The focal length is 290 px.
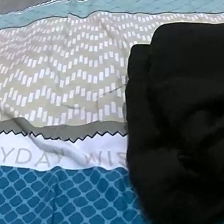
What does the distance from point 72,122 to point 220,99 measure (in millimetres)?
148

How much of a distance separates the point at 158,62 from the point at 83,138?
0.10 m

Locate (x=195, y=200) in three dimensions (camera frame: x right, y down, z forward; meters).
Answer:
(0.053, 0.055, 0.170)

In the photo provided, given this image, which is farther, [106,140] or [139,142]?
[106,140]

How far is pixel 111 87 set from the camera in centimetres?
31.5

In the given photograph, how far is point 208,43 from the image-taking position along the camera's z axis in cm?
24.3

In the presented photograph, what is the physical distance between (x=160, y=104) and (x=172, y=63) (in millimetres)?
44

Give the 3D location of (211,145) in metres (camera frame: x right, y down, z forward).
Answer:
(0.058, 0.019, 0.161)

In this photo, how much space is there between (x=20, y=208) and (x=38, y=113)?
0.11 meters

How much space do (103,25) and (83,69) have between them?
0.383 feet

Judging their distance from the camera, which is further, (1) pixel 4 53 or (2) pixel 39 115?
(1) pixel 4 53

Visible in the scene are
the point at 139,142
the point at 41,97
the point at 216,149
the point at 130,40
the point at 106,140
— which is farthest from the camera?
the point at 130,40

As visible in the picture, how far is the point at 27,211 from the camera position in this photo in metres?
0.21

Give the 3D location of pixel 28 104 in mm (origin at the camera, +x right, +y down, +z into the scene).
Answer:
(-90, -10, 302)

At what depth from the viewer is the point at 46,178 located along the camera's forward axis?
23.6 centimetres

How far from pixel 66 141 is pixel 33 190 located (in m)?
0.06

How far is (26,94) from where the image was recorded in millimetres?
314

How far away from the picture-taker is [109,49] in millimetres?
376

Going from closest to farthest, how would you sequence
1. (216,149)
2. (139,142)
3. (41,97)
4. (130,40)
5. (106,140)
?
(216,149), (139,142), (106,140), (41,97), (130,40)

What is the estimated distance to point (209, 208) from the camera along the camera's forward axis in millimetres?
169

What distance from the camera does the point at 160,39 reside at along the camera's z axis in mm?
259

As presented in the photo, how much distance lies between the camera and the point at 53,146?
0.26 m

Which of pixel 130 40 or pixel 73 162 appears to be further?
pixel 130 40
